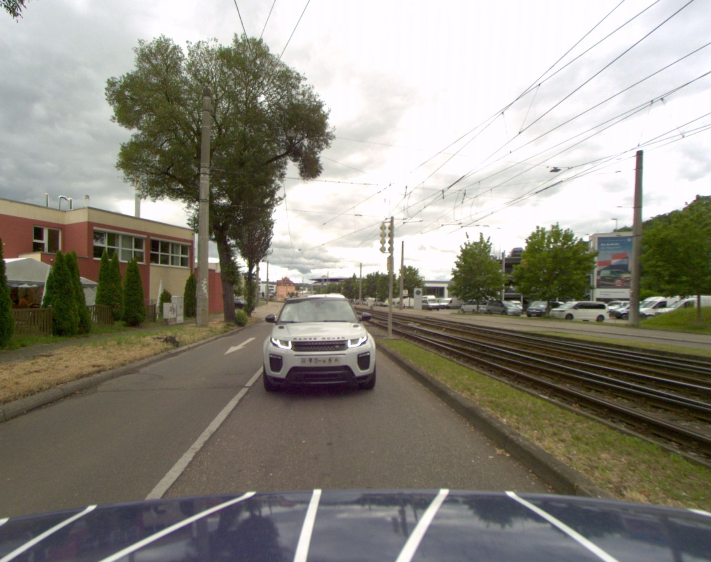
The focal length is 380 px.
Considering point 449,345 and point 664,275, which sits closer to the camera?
point 449,345

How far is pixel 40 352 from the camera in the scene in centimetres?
1011

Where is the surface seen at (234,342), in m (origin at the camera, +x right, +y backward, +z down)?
(-5.03, -14.83, 2.52)

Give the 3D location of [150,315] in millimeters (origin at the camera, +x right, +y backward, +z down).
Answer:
(-11052, -18999, 1843)

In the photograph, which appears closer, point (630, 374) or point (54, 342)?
point (630, 374)

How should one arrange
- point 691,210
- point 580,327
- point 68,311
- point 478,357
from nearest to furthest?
point 478,357 < point 68,311 < point 691,210 < point 580,327

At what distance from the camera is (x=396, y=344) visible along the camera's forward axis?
43.7 feet

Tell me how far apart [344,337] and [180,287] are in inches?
1016

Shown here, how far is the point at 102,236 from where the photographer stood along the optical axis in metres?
27.2

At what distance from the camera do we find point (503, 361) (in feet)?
36.4

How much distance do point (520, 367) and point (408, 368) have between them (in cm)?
373

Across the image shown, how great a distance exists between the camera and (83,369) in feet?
24.7

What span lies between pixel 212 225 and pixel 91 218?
31.1 ft

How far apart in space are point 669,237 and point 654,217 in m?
3.14

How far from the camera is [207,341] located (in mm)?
13995

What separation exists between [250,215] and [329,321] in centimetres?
1376

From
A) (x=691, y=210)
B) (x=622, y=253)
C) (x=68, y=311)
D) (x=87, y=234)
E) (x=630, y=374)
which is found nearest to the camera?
(x=630, y=374)

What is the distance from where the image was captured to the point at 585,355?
1279cm

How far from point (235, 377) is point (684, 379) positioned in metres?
10.0

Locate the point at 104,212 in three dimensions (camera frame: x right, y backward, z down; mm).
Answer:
(-16089, -22680, -4349)

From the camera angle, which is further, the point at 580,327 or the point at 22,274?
the point at 580,327

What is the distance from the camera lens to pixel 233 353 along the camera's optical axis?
11.9m

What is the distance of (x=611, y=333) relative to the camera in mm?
23021
